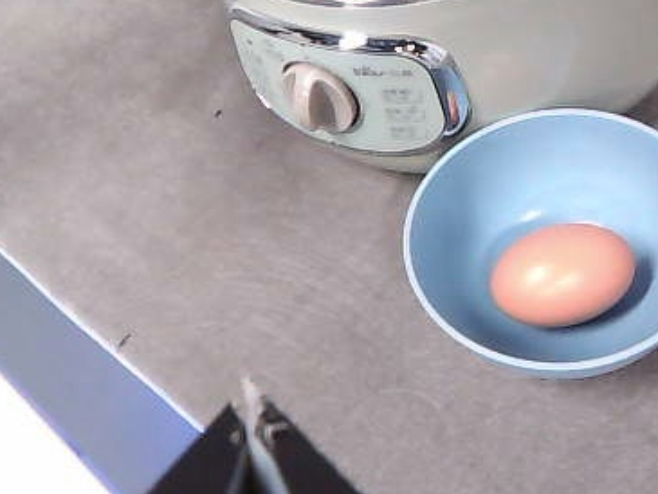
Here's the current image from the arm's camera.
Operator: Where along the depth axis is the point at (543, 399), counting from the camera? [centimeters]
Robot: 36.3 cm.
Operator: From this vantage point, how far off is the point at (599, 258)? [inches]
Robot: 13.6 in.
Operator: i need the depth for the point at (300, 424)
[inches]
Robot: 15.2 in.
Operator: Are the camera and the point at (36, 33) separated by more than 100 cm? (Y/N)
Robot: N.
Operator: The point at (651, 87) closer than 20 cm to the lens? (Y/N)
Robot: N.
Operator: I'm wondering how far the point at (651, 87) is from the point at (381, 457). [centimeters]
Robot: 21.2 cm.
